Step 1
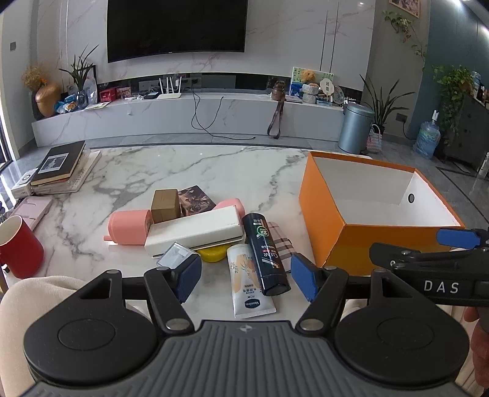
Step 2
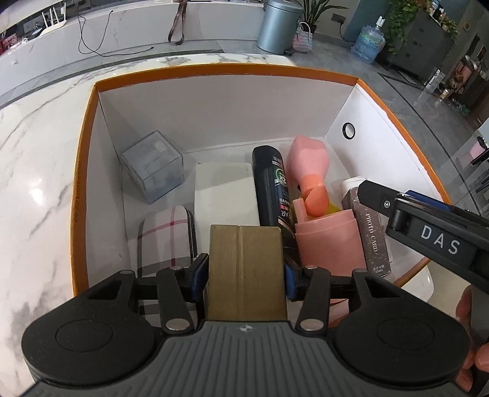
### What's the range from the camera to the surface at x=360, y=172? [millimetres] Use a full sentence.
Measured from the camera, the surface at x=360, y=172 is 286 mm away.

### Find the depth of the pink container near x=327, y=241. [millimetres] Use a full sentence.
The pink container near x=327, y=241 has a depth from the camera of 181 mm.

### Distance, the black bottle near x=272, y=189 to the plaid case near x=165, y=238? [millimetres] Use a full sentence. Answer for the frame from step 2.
The real-world distance between the black bottle near x=272, y=189 and the plaid case near x=165, y=238 is approximately 107 mm.

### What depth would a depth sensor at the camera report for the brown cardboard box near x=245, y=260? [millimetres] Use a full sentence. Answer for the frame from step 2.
From where the picture was taken, the brown cardboard box near x=245, y=260 is about 110 mm away.

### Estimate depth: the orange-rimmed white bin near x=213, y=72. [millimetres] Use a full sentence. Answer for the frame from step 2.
The depth of the orange-rimmed white bin near x=213, y=72 is 172 mm.

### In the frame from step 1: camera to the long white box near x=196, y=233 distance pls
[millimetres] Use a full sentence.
In camera coordinates, the long white box near x=196, y=233 has a depth of 334 mm.

